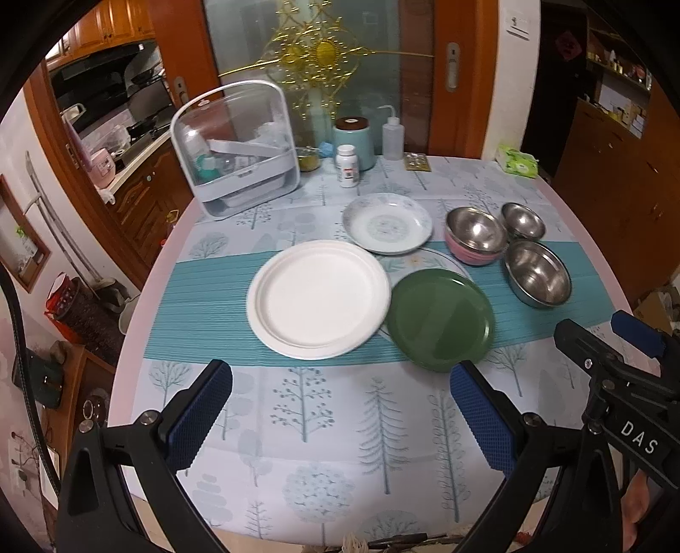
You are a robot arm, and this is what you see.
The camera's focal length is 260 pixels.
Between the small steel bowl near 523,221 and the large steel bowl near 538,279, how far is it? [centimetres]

About 13.5 centimetres apart.

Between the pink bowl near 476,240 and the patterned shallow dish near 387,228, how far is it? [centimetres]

About 17.6 centimetres apart.

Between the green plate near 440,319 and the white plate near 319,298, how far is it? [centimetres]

About 19.2 centimetres apart.

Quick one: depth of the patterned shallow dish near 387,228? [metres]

Depth: 0.497 metres.

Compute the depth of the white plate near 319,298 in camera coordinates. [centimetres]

Close to 41.6 centimetres.

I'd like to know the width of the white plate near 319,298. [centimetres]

22.7 centimetres wide.

